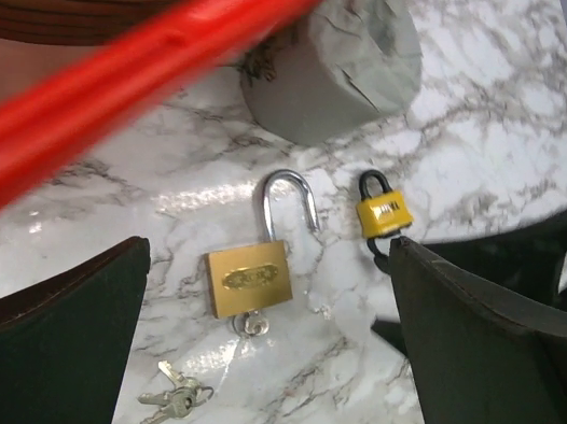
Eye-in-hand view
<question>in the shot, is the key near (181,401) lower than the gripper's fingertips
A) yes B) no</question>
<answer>A</answer>
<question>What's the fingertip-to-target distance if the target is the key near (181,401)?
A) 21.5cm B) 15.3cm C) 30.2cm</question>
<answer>A</answer>
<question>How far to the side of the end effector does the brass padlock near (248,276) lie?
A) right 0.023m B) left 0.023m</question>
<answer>B</answer>
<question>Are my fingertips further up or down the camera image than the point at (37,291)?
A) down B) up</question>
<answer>B</answer>
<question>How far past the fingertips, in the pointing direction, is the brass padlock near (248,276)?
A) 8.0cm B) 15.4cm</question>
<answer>A</answer>
